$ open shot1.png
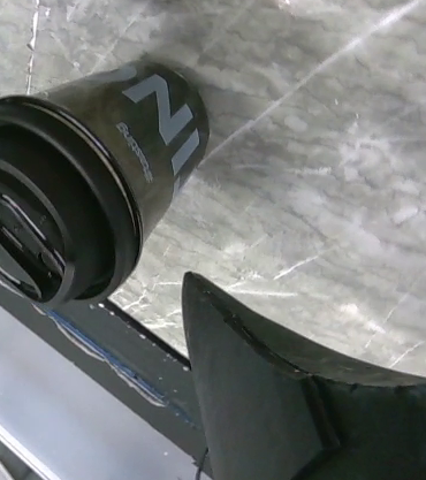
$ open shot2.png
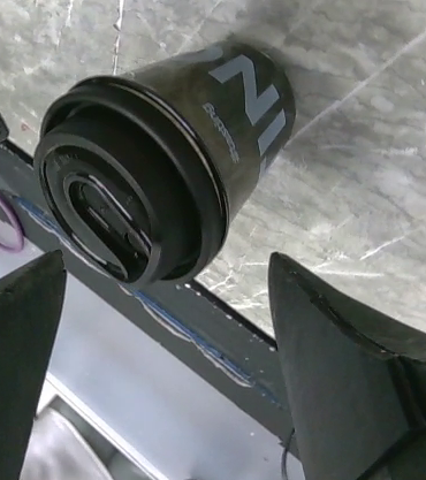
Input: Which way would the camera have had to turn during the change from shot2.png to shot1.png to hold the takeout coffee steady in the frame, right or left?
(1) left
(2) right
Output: 1
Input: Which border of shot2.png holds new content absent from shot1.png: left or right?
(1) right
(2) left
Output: 2
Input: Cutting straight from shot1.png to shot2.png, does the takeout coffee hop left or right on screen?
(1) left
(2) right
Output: 2
